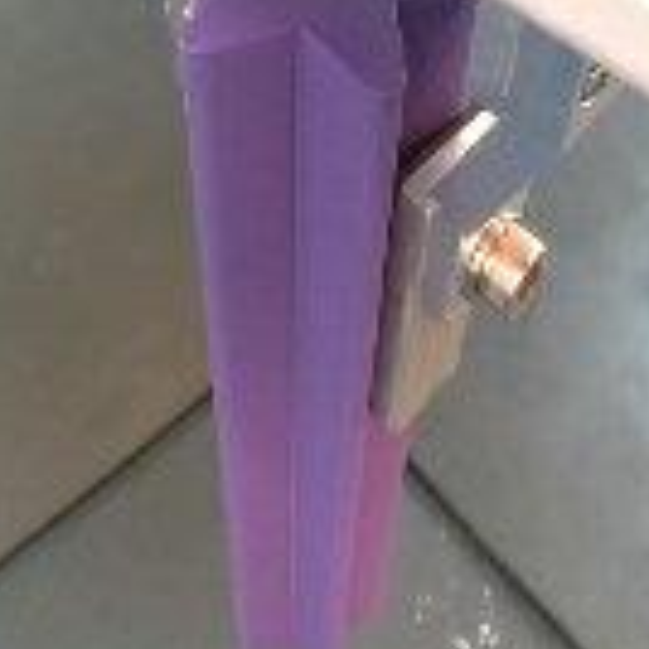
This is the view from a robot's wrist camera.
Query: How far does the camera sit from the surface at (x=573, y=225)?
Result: Roughly 0.402 m
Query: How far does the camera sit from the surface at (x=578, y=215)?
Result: Roughly 0.401 m
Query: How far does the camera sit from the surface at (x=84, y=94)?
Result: Roughly 0.392 m
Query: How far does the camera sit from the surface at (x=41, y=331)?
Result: Roughly 0.375 m
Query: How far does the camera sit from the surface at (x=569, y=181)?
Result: Roughly 0.405 m
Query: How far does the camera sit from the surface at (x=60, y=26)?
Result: Roughly 0.384 m
